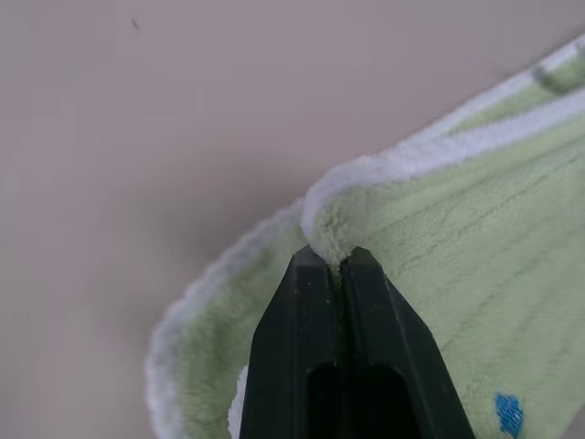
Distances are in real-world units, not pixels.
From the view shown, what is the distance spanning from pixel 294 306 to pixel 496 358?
0.253 ft

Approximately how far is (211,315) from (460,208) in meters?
0.082

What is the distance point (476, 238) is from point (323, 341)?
0.077m

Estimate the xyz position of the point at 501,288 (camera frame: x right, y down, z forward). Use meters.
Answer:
(0.068, 0.022, 0.116)

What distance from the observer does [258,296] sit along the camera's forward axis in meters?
0.097

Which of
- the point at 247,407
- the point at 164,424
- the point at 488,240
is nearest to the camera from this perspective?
the point at 247,407

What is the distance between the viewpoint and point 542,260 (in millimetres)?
124

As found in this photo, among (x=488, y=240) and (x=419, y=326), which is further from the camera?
(x=488, y=240)

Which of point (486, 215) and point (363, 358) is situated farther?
point (486, 215)

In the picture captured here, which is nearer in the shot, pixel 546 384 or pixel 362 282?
pixel 362 282

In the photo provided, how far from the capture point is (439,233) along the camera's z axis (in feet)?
0.358

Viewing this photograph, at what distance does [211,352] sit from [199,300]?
0.015 meters

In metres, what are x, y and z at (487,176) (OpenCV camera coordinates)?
(0.065, -0.015, 0.120)

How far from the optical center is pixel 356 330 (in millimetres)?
65

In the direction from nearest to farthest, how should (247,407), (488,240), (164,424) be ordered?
(247,407) < (164,424) < (488,240)

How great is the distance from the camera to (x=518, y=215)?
0.123 m

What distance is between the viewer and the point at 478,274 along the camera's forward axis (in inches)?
4.49

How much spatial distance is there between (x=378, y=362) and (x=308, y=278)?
0.87 inches

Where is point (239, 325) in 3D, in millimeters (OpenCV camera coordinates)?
(-14, 27, 93)

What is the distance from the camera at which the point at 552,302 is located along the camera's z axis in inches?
4.72

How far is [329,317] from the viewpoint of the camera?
2.62 inches

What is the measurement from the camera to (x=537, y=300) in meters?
0.119

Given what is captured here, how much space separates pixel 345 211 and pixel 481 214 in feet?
0.183
